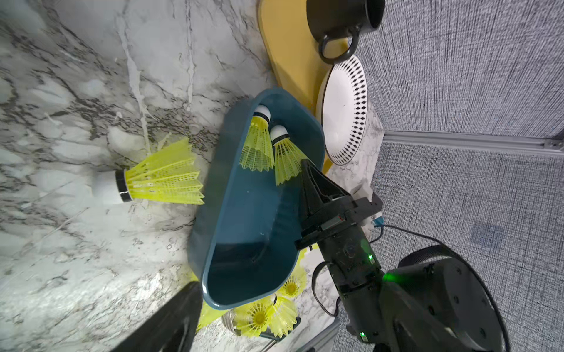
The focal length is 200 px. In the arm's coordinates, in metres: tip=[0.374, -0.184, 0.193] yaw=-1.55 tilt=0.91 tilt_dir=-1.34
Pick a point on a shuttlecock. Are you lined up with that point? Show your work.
Shuttlecock: pixel (162, 178)
Going straight down, the gripper lands at: (151, 198)
Offset right in the image ≈ -0.001 m
Offset up in the image ≈ 0.028 m
Image right, in the arm's axes = (cos(yaw), sin(yaw)) = (cos(-1.55), sin(-1.55)) = (0.021, -1.000)
Image up, in the arm's axes = (-sin(yaw), cos(yaw)) = (1.000, 0.021)
Move = offset right × image right + offset up × image up = -0.001 × (0.021, -1.000) + 0.028 × (1.000, 0.021) = (0.028, 0.002) m
Goal = tip + move = (0.374, -0.184) + (0.028, 0.002) = (0.402, -0.182) m
Distance to move = √(0.028² + 0.002²) = 0.028 m
Lined up (within 0.02 m)? 0.028 ≥ 0.02, so no
